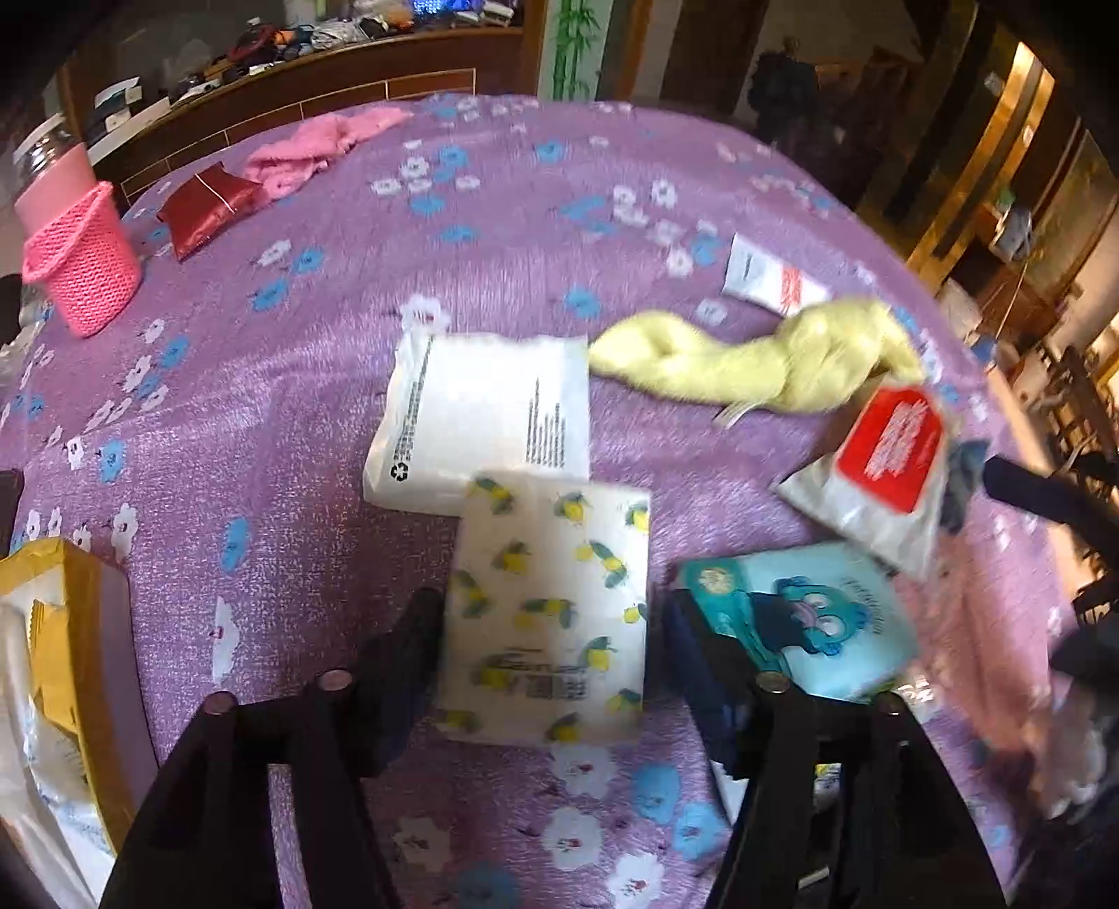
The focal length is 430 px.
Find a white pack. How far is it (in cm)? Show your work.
Pixel: (472, 405)
Edges: (381, 421), (588, 429)
Apparent size = sqrt((588 - 381)^2 + (429 - 421)^2) = 207 px
True size: about 7.3 cm
Depth = focal length * true size / apparent size = 430 * 7.3 / 207 = 15.2 cm
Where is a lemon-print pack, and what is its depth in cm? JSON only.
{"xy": [542, 661], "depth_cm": 10.0}
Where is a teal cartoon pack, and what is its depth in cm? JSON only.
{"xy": [813, 613], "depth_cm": 10.6}
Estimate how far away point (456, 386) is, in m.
0.149
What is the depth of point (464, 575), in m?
0.107
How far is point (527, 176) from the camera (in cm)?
25.3
